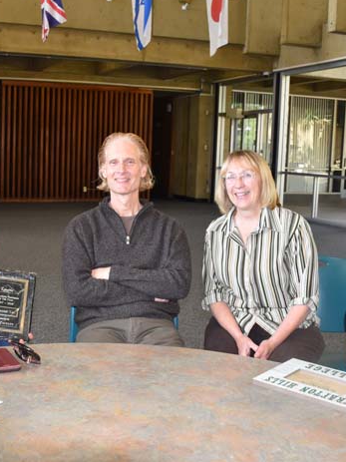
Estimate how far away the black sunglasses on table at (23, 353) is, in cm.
162.7
